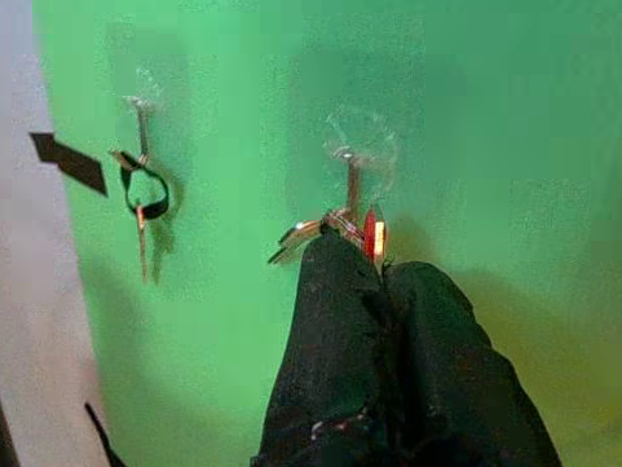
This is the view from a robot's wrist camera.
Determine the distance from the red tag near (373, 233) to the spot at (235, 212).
Best guess: 7.5 centimeters.
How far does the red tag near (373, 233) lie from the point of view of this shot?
It's roughly 11.9 centimeters from the lens.
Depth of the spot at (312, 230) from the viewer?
Looks like 15.2 centimeters.
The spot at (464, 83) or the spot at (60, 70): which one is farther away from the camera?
The more distant is the spot at (60, 70).
